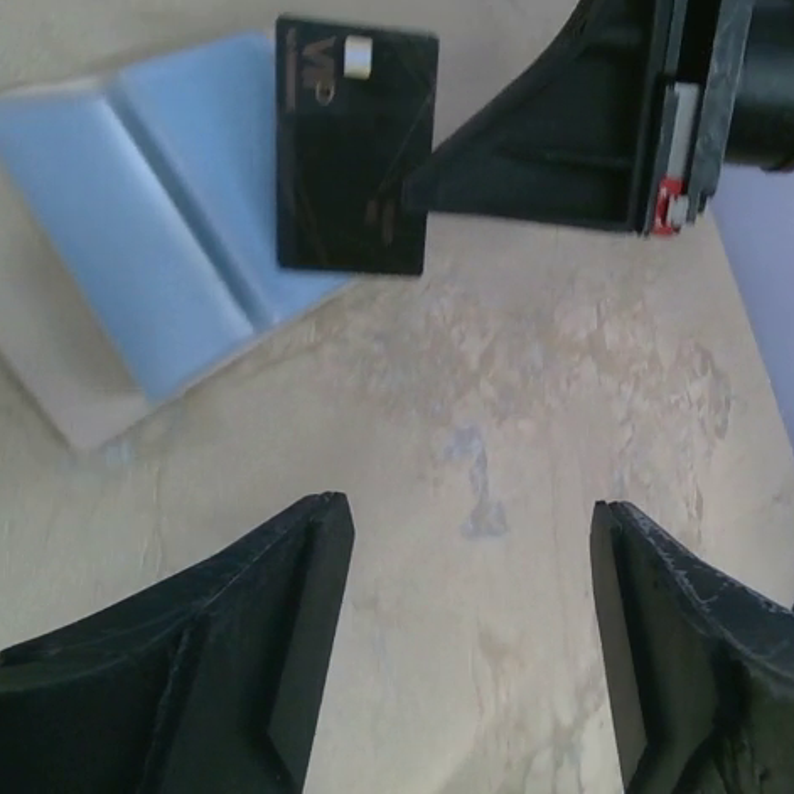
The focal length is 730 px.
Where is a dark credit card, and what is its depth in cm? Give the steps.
Location: (354, 69)
Endpoints: (278, 142), (429, 151)
Size in the image = sqrt((429 - 278)**2 + (151 - 142)**2) = 151 px
Actual size ~ 5.2 cm
Depth = focal length * actual size / size in the image = 730 * 5.2 / 151 = 25.1 cm
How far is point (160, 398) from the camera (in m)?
0.240
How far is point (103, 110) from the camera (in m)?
0.239
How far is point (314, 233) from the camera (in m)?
0.257
